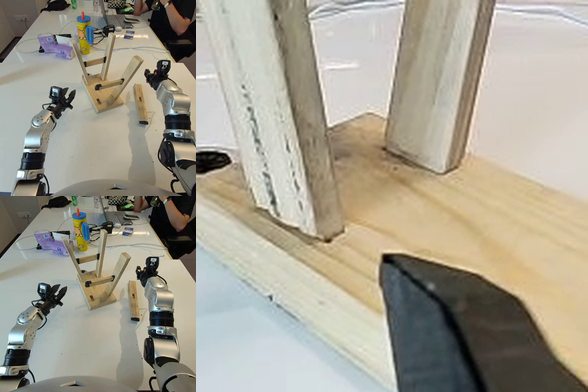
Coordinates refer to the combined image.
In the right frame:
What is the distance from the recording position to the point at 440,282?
0.282 feet

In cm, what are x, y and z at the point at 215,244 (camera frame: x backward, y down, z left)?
(-24.7, 2.0, 7.4)

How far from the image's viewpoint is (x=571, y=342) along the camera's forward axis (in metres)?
0.209

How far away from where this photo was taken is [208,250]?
0.821 ft

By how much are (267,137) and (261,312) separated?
0.069m

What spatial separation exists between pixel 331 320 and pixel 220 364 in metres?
0.042

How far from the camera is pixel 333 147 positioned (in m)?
0.301

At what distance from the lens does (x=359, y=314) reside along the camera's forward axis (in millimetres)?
206

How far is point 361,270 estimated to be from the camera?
0.220 metres

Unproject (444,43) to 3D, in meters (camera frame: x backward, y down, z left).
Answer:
(-0.282, -0.067, -0.021)

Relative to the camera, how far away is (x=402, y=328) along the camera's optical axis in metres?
0.096

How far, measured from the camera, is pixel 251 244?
0.758 ft

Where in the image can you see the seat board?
[514,284]
